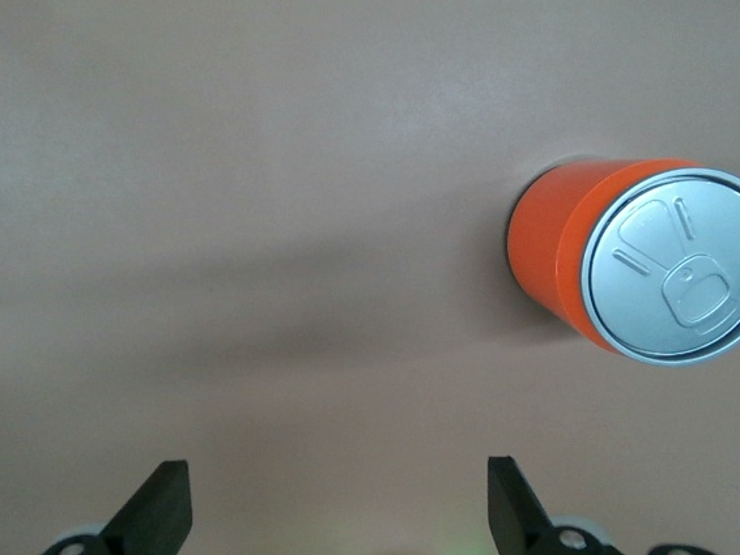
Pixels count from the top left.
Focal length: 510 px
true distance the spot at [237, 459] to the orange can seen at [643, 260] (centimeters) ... 54.2
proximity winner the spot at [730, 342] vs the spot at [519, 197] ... spot at [730, 342]
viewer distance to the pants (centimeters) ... Not in view.
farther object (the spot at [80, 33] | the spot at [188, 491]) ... spot at [80, 33]
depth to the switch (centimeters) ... No switch in view.
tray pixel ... Not in frame.
